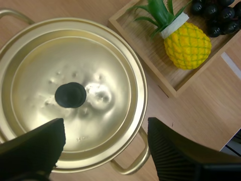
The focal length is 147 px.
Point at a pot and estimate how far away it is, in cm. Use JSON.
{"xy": [139, 86], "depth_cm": 17.5}
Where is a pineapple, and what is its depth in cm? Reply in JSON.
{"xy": [187, 47], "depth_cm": 19.5}
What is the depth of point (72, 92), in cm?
13.4
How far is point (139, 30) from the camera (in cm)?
24.0
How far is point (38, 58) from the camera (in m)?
0.160
